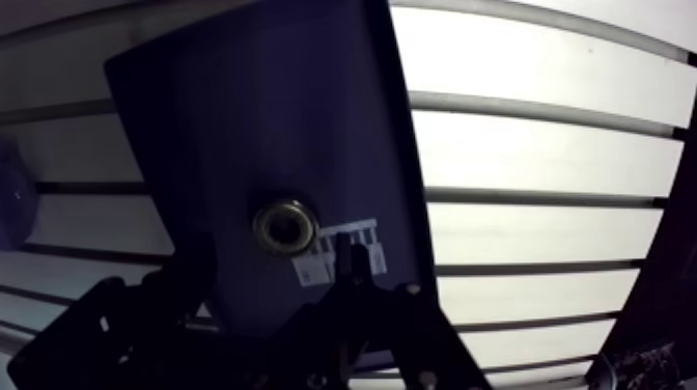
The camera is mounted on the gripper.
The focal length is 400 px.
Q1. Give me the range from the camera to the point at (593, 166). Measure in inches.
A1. 7.8 in

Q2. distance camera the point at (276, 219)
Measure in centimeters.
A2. 20.0 cm

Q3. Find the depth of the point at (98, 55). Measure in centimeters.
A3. 17.1 cm

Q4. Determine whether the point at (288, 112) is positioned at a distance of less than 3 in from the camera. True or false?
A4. False

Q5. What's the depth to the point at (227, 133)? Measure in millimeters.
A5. 186 mm

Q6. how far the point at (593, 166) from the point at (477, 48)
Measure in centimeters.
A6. 10.0 cm

